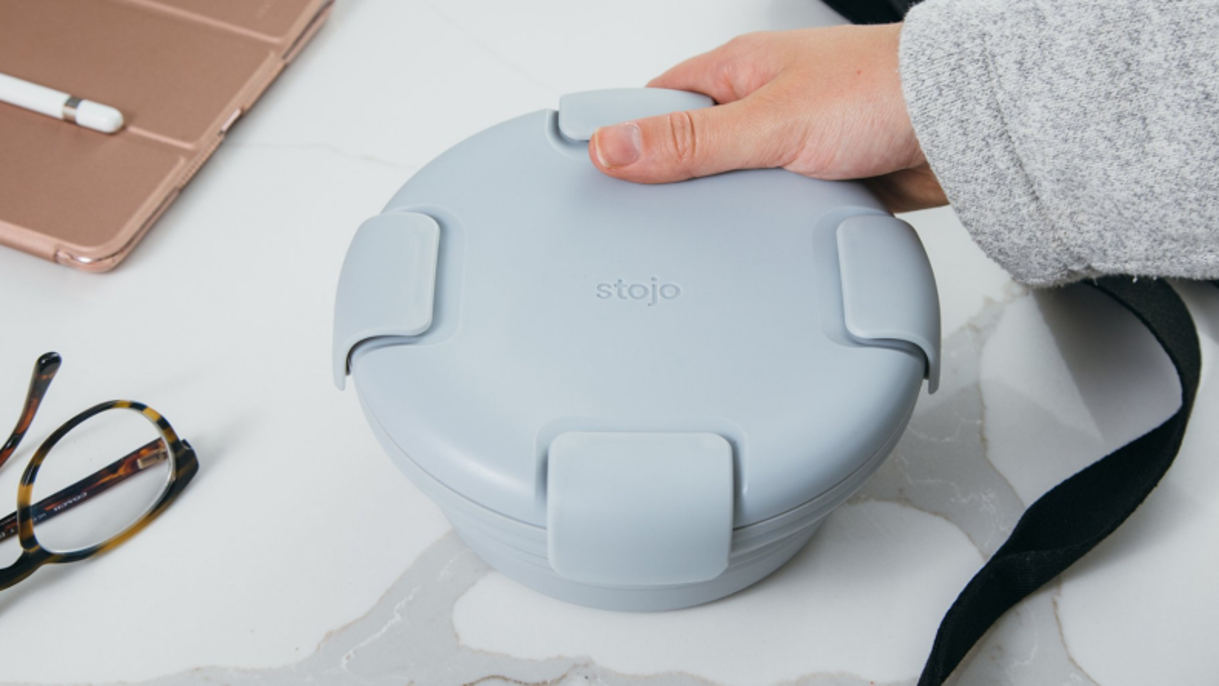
(1) camera to the collapsible silicone bowl distance pls
Give it in cm. Leave out the unit.
Solution: 46.1
(2) Tell me whether the surface at <23, 209> is closer to the camera than the silicone latch at pixel <639, 508>. True or false?
Solution: false
(3) I want to know how far the silicone latch at pixel <639, 508> is from the collapsible silicone bowl at pixel <633, 357>. Give it in cm. Leave out the unit.
Solution: 5.0
(4) Please report the distance between the lens and the surface at <225, 176>. Give it in cm. Leave out the unit.
Solution: 64.8
